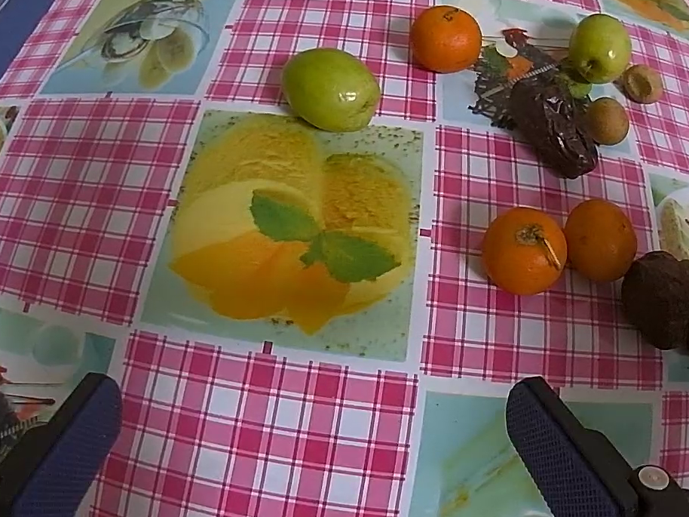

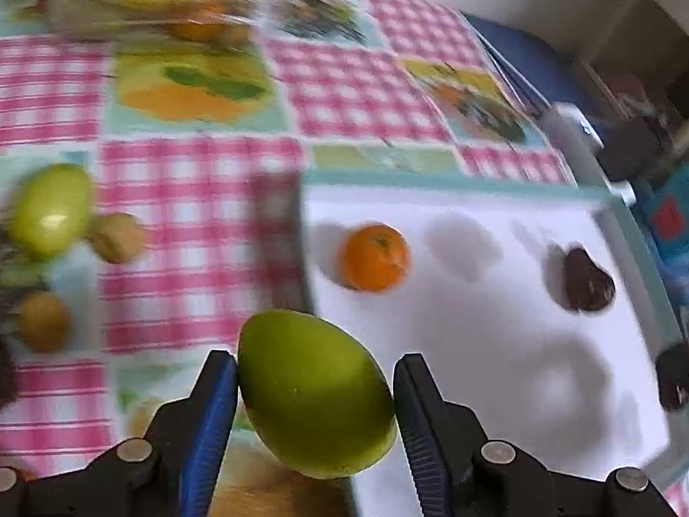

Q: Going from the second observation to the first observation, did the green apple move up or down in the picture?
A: Up.
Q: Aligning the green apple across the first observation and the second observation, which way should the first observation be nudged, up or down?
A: Down.
